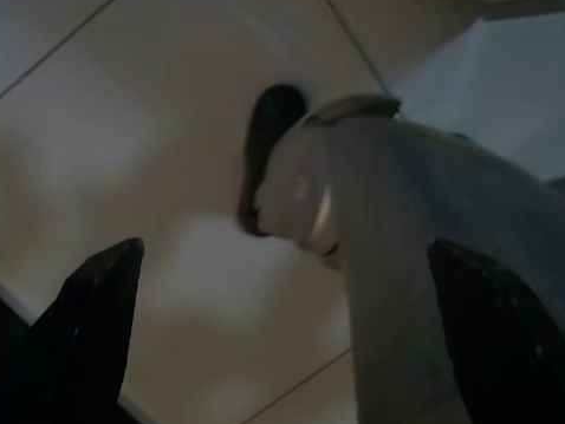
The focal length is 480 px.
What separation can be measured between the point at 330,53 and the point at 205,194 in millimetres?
235

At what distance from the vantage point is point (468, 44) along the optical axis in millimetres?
590

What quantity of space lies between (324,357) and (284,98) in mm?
389

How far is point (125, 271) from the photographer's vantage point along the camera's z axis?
0.318 feet

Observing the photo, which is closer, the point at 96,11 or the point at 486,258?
the point at 486,258

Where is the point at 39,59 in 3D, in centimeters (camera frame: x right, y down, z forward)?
(-29.1, -18.3, 54.1)

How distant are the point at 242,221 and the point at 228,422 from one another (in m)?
0.330

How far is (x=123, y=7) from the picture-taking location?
53.0 cm

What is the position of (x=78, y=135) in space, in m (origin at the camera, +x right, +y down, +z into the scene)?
(-0.254, -0.096, 0.567)

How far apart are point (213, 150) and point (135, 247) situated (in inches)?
19.55

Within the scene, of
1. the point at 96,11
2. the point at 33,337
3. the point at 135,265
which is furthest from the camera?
the point at 96,11

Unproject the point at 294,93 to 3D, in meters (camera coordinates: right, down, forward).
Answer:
(0.015, -0.147, 0.586)

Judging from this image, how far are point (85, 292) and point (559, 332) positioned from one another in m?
0.079

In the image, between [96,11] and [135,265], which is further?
[96,11]

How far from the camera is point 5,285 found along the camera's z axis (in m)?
0.598

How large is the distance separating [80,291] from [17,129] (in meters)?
0.571

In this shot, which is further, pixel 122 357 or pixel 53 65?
pixel 53 65

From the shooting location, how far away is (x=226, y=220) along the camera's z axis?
24.29 inches

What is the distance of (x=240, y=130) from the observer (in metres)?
0.587

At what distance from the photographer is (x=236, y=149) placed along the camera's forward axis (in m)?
0.593

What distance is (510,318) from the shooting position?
0.259ft

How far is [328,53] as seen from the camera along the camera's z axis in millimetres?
575

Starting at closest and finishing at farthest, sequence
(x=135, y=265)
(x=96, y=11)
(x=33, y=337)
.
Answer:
1. (x=33, y=337)
2. (x=135, y=265)
3. (x=96, y=11)
